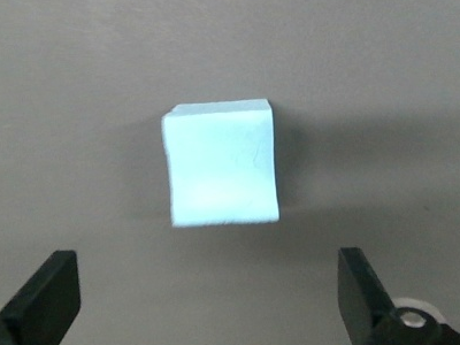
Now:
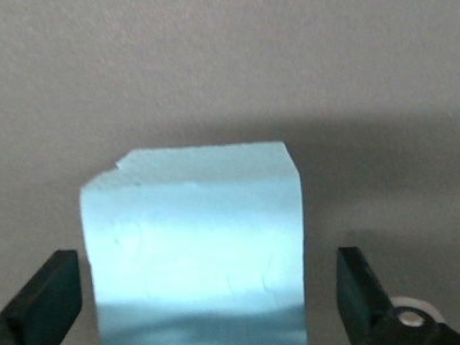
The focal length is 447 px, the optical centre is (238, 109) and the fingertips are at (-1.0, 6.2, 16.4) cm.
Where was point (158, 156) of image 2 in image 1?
[196, 106]
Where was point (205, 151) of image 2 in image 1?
[222, 104]
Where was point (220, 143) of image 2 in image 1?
[229, 100]
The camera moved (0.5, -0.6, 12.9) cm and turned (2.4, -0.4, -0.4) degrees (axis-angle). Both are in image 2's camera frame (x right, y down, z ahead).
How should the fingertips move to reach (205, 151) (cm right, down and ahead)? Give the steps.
Match in image 1: (222, 104)
Lens distortion: small
With the camera's turn undone = (222, 104) rotated by (-2.4, 0.4, 0.4) degrees = (225, 123)
Disparity in y = 123 - 151 = -28 px
Pixels from centre = 123 - 109 = 14 px
Depth = (focal length · move down - pixels from centre · move ahead) / disparity = (447 · (-0.6) - 14 · 12.9) / (-28) = (-268.2 - 180.6) / (-28) = -448.8 / (-28) = 16.0 cm
Right of the camera = (x - centre x) · depth / focal length = (205 - 238) · 16.0 / 447 = -1.2 cm
Down from the camera = (y - centre y) · depth / focal length = (151 - 109) · 16.0 / 447 = 1.5 cm
Offset = (right, down, depth) - fingertips = (-1.2, 1.5, 16.0) - (-1.0, 6.2, 16.4) = (-0.2, -4.7, -0.4) cm
Would the fingertips close on that exact spot? no
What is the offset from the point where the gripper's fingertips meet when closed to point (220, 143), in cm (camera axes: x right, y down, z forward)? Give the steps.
Match in image 1: (229, 100)
Lens distortion: small
With the camera's turn undone = (229, 100) rotated by (-2.4, 0.4, 0.4) degrees = (232, 119)
Disparity in y = 119 - 143 = -24 px
Pixels from centre = 119 - 109 = 10 px
Depth = (focal length · move down - pixels from centre · move ahead) / disparity = (447 · (-0.6) - 10 · 12.9) / (-24) = (-268.2 - 129) / (-24) = -397.2 / (-24) = 16.6 cm
Right of the camera = (x - centre x) · depth / focal length = (220 - 238) · 16.6 / 447 = -0.7 cm
Down from the camera = (y - centre y) · depth / focal length = (143 - 109) · 16.6 / 447 = 1.3 cm
Offset = (right, down, depth) - fingertips = (-0.7, 1.3, 16.6) - (-1.0, 6.2, 16.4) = (0.3, -4.9, 0.2) cm
Would the fingertips close on that exact spot? no
